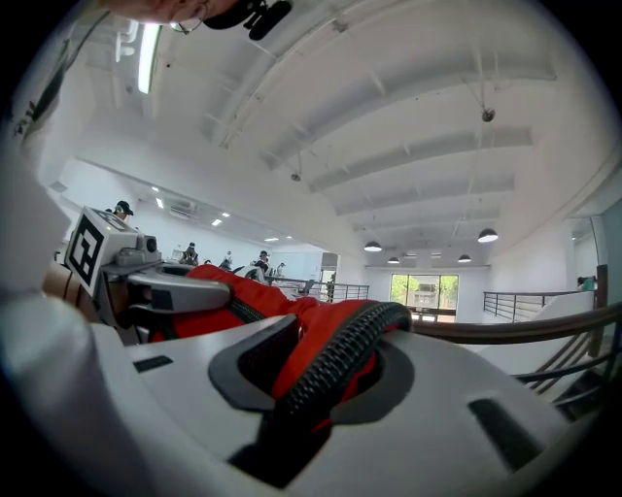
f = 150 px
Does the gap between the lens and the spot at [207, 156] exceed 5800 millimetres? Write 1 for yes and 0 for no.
0
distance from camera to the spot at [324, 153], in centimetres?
Close to 317.4 centimetres.
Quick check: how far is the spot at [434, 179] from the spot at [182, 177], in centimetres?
I'd say 595.3 centimetres.
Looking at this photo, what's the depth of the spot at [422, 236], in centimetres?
The camera is 567.3 centimetres from the spot at [422, 236].
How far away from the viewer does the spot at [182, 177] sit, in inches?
Looks like 87.5 inches.
